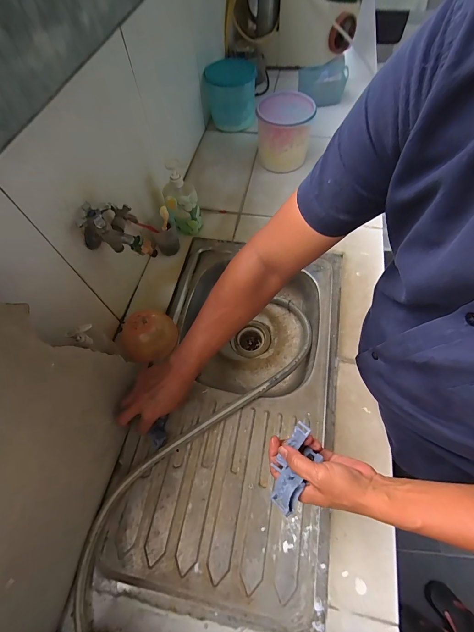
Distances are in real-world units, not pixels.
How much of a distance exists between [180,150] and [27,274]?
897 millimetres

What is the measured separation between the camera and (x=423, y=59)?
0.692 feet

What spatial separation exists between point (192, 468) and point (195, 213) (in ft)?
1.953

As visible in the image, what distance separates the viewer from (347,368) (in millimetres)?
601

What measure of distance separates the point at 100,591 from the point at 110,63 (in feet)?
3.006

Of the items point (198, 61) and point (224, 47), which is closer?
point (198, 61)

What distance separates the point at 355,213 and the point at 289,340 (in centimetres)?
48.9

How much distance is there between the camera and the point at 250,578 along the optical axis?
46.2cm

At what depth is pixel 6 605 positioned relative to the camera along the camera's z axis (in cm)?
35.9

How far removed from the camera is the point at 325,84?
0.999 meters

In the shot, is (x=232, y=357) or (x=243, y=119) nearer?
(x=232, y=357)

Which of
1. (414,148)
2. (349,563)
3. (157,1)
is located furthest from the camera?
(157,1)

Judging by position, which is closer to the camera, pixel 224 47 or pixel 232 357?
pixel 232 357

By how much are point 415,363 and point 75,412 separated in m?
0.477

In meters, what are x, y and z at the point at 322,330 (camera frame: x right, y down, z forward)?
(0.196, 0.033, 0.658)

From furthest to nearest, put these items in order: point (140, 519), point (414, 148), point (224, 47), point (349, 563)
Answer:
point (224, 47) → point (140, 519) → point (349, 563) → point (414, 148)

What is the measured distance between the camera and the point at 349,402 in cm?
57.2

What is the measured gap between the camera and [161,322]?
0.627 metres

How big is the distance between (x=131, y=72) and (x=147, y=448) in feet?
2.672

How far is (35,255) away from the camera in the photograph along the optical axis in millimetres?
418

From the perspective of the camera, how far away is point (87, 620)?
1.436 feet

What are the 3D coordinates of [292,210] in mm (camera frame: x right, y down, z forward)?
(69, -131, 355)

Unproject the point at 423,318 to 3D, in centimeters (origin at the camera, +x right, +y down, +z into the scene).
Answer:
(20.2, 0.3, 31.0)
